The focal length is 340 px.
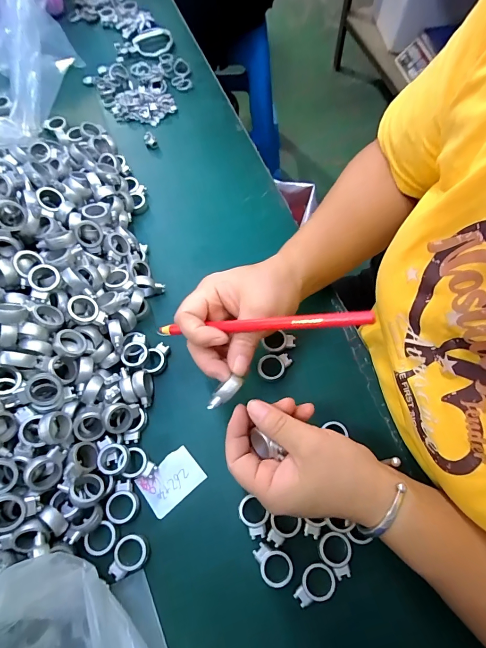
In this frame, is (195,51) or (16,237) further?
(195,51)

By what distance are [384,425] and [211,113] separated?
1.543 ft

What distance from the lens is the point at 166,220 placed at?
1.421 feet

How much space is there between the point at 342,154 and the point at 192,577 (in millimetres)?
1628

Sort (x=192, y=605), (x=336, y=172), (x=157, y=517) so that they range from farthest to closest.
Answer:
(x=336, y=172)
(x=157, y=517)
(x=192, y=605)

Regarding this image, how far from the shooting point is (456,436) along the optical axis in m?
0.207

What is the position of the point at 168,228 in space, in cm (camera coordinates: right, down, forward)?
(-8.7, -10.9, 42.8)

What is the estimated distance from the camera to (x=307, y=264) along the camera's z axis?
0.297 meters

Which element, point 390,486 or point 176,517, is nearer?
point 390,486

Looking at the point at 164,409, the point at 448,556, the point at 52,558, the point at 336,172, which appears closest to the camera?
the point at 448,556

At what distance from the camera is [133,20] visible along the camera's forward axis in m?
0.593

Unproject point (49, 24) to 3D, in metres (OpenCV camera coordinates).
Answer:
(-0.242, -0.373, 0.487)

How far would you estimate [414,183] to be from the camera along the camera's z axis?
0.984 feet

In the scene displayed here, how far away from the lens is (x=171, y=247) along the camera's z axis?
41.8 cm

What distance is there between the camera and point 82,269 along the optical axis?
1.119 feet

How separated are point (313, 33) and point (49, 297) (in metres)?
1.859

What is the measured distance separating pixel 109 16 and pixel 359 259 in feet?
1.911

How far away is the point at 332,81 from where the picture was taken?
5.066ft

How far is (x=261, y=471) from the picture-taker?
0.223 metres

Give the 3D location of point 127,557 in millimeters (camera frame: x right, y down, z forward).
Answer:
(-93, 189, 260)

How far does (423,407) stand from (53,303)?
326mm

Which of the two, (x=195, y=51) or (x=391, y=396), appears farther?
(x=195, y=51)

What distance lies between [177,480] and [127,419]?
0.071 meters
